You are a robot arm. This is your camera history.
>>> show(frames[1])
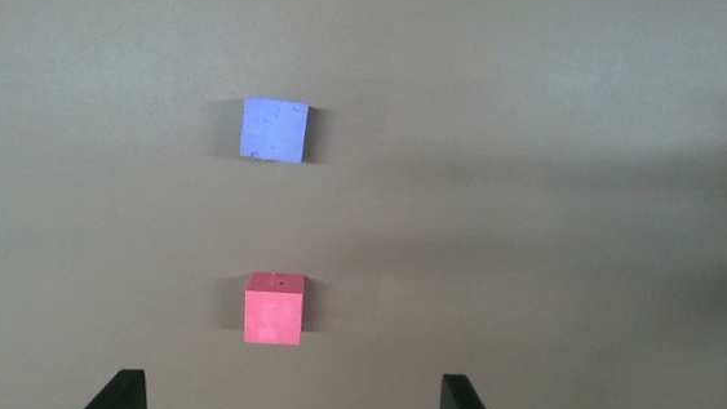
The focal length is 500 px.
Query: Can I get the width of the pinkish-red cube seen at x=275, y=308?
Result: 0.061 meters.
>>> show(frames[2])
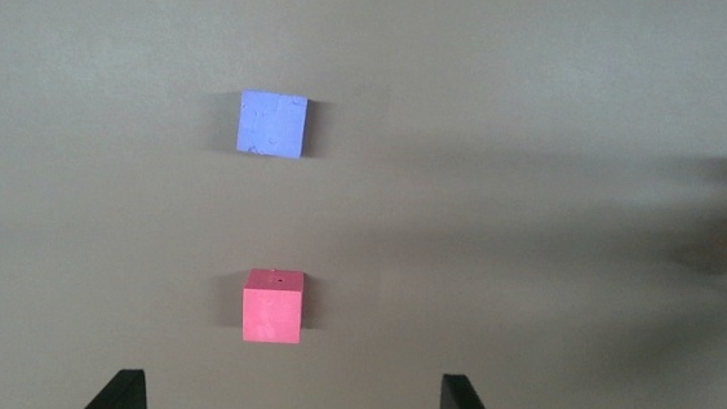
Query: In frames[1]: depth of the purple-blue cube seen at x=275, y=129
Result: 0.491 meters.
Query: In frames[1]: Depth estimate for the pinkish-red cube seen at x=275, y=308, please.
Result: 0.529 meters.
